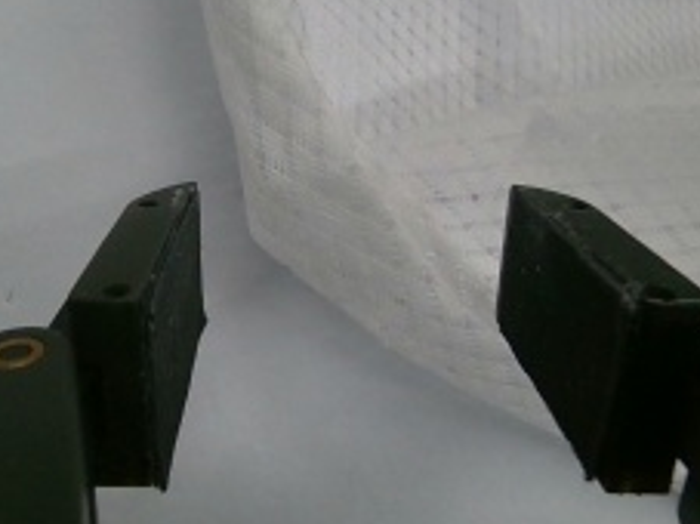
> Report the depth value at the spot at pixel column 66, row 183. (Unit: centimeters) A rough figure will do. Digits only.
14
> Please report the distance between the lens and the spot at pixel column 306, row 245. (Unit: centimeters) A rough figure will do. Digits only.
16
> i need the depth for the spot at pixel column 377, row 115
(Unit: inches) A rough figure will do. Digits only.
7
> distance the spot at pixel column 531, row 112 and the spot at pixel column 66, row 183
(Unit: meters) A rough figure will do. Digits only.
0.14
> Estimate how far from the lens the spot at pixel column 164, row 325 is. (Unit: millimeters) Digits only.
80
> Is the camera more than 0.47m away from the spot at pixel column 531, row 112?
no
